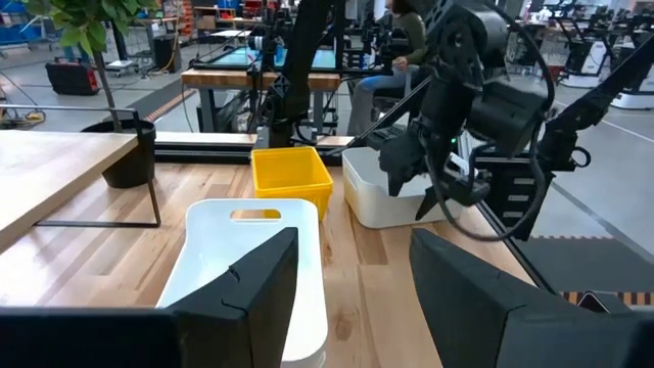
How far away does the spot at pixel (47, 151) sit from the point where this was shot?
[A] 383 millimetres
[B] 629 millimetres
Answer:
A
Looking at this photo, what's the depth of the spot at pixel (131, 130)?
[A] 581 millimetres
[B] 4300 millimetres
[C] 2206 millimetres
[D] 1132 millimetres
Answer:
A
Using depth, how far is the spot at pixel (131, 130) from the spot at pixel (47, 151)?
[A] 335 millimetres
[B] 207 millimetres
Answer:
B
Tell me how far into the scene the spot at pixel (94, 242) sits, measured from the camera.
[A] 2186 millimetres
[B] 1015 millimetres
[C] 219 millimetres
[D] 471 millimetres
Answer:
D
